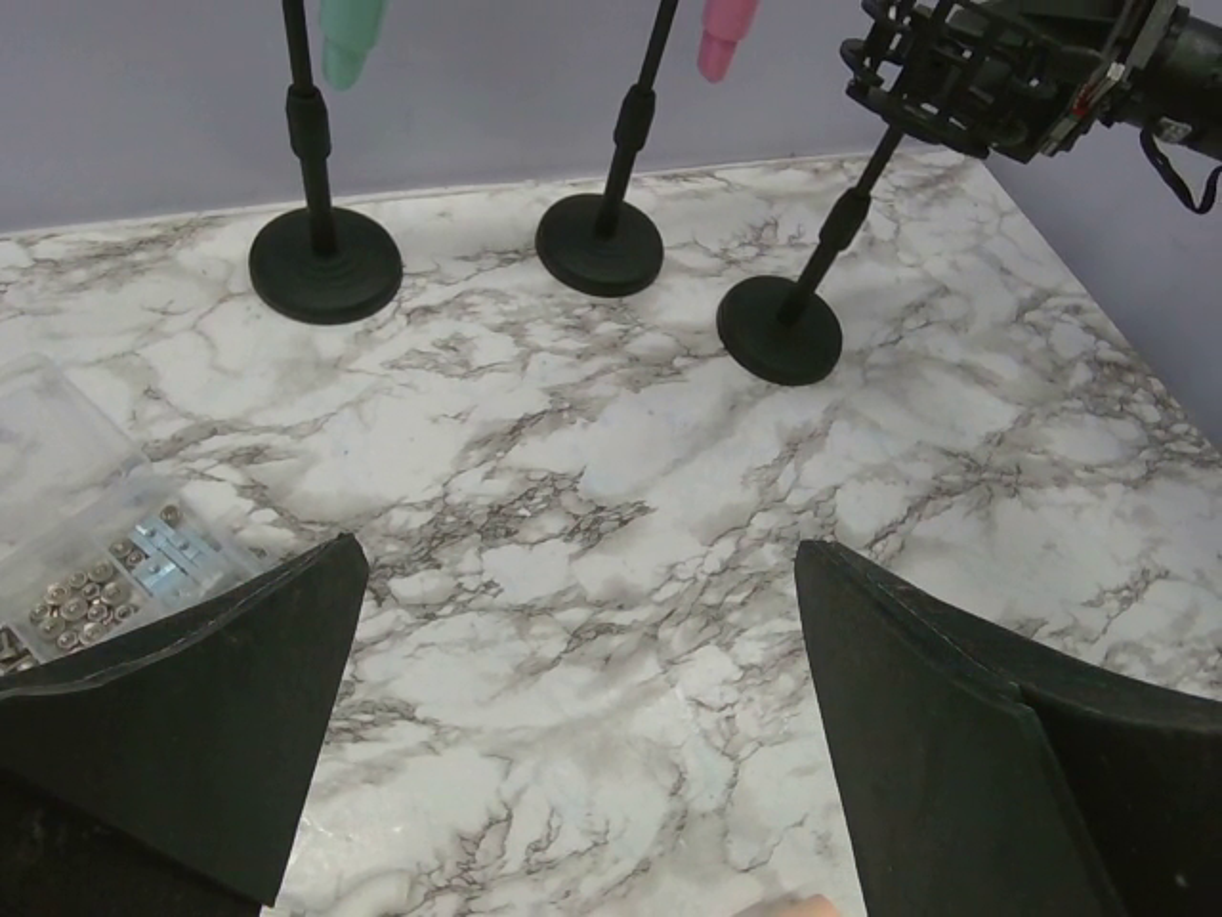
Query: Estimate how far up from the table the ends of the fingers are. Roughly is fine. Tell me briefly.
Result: The drop is 321 mm.
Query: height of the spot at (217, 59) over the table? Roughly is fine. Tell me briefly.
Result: Its height is 116 mm.
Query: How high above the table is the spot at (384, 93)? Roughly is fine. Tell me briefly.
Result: It's 85 mm up.
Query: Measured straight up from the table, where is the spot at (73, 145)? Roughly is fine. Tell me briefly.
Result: Its height is 60 mm.
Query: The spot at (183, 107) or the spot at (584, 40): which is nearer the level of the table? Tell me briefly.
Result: The spot at (183, 107) is lower.
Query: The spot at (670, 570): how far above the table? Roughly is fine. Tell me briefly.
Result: It's 0 mm up.
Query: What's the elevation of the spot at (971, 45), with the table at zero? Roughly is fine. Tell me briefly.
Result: It's 283 mm up.
